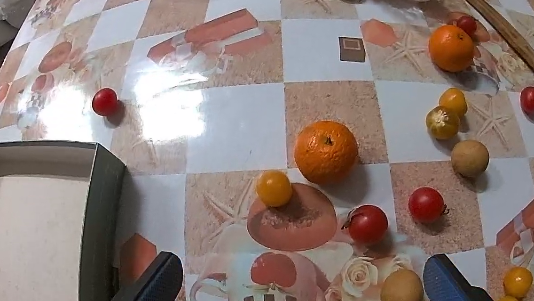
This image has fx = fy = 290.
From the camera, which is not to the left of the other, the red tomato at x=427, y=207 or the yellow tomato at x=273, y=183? The red tomato.
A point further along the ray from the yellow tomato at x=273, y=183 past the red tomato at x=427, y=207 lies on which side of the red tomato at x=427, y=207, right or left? Right.
